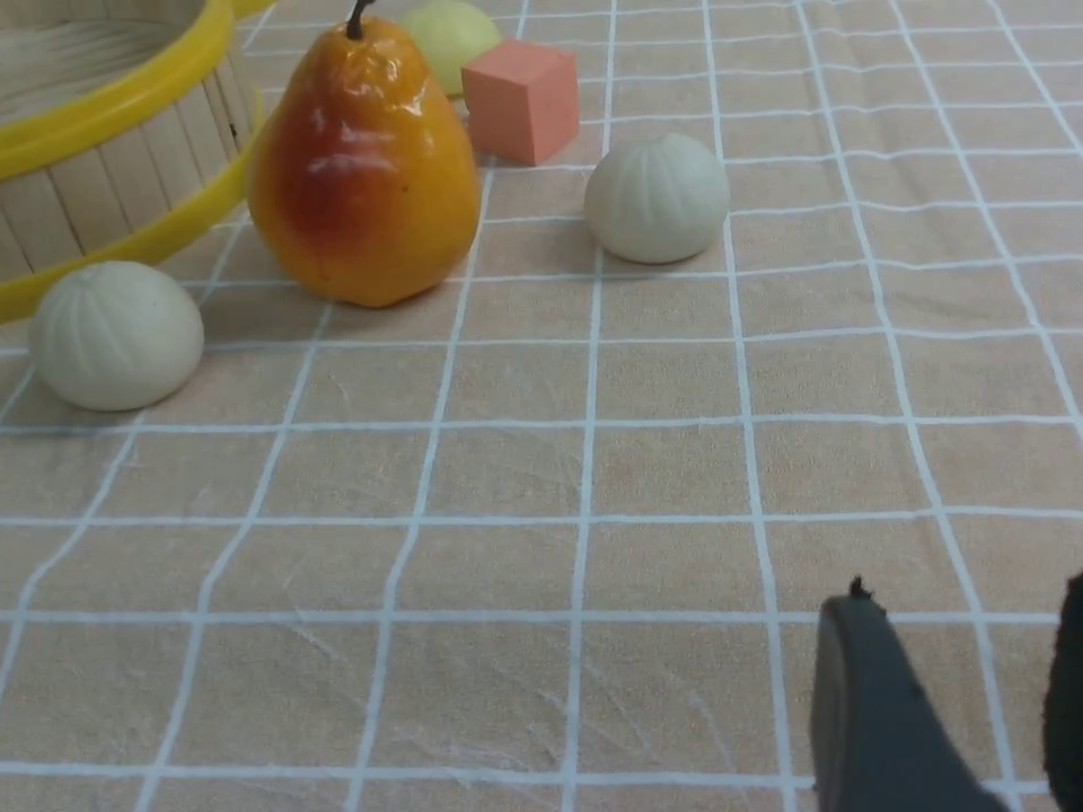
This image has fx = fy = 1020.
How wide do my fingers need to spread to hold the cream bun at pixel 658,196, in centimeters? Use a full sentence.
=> The true width of the cream bun at pixel 658,196 is 5.0 cm.
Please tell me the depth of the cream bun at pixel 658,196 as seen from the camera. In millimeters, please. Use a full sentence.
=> From the lens, the cream bun at pixel 658,196 is about 345 mm away.
